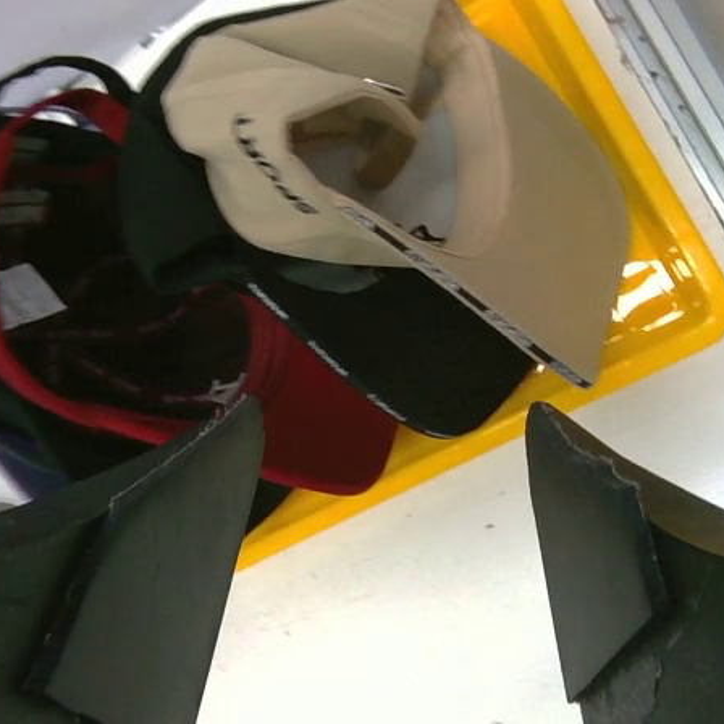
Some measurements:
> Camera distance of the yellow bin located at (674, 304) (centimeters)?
approx. 33.7 cm
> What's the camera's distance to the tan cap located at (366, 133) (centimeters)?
approx. 34.0 cm
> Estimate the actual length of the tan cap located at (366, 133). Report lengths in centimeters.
approx. 23.9 cm
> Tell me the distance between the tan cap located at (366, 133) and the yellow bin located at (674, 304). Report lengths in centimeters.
approx. 18.9 cm
